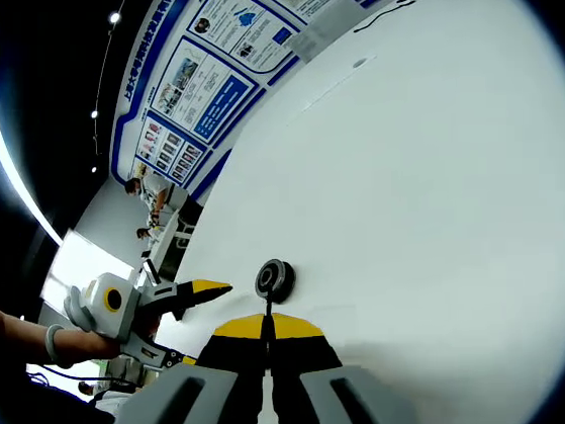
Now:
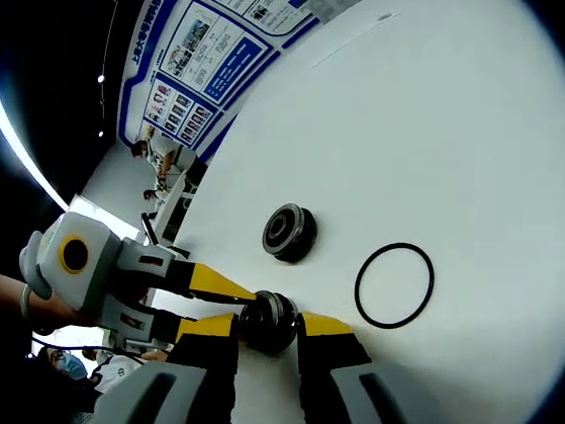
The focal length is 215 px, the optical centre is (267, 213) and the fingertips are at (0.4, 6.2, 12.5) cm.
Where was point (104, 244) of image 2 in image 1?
[130, 292]
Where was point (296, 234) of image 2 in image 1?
[279, 282]
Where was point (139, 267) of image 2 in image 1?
[155, 297]
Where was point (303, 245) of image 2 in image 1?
[285, 289]
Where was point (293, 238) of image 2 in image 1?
[277, 285]
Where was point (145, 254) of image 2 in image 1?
[157, 290]
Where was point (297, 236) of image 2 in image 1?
[280, 283]
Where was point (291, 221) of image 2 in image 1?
[275, 273]
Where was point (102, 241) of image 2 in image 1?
[129, 290]
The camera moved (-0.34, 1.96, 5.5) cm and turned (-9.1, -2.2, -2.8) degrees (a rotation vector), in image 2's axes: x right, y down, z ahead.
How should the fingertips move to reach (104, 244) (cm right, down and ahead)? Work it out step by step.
Same point in image 1: (130, 292)
Lens distortion: too large to triangulate
Depth ≈ 13.5 cm
Right of the camera ≈ -13.2 cm
Down from the camera ≈ 2.5 cm
From the fingertips = (right, down, depth) − fingertips = (-13.2, 2.5, 13.5) − (0.4, 6.2, 12.5) = (-13.6, -3.7, 1.0) cm
Would the fingertips close on that exact spot? no
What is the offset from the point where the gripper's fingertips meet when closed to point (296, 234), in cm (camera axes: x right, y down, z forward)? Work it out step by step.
Same point in image 1: (279, 282)
Lens distortion: too large to triangulate
Depth ≈ 14.3 cm
Right of the camera = (x − centre x) × depth / focal length = (296 − 267) × 14.3 / 215 = 1.9 cm
Down from the camera = (y − centre y) × depth / focal length = (234 − 213) × 14.3 / 215 = 1.4 cm
From the fingertips = (right, down, depth) − fingertips = (1.9, 1.4, 14.3) − (0.4, 6.2, 12.5) = (1.5, -4.8, 1.8) cm
Would the fingertips close on that exact spot? no
